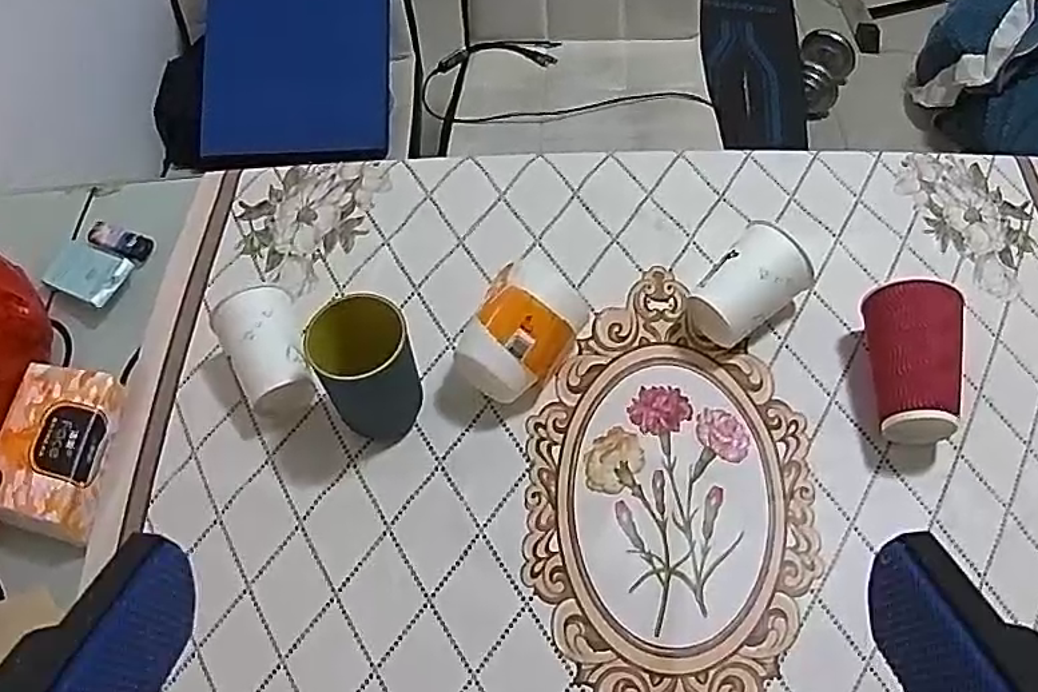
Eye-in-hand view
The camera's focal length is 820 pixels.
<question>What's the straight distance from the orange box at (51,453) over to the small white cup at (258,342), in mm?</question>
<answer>193 mm.</answer>
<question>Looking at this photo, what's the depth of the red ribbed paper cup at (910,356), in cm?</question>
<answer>56 cm.</answer>
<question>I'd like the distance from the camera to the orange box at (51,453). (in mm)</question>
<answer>550 mm.</answer>
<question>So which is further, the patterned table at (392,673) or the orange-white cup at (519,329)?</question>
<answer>The orange-white cup.</answer>
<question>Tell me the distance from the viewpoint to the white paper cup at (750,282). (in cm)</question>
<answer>61 cm.</answer>
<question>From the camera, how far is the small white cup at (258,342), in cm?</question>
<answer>59 cm.</answer>
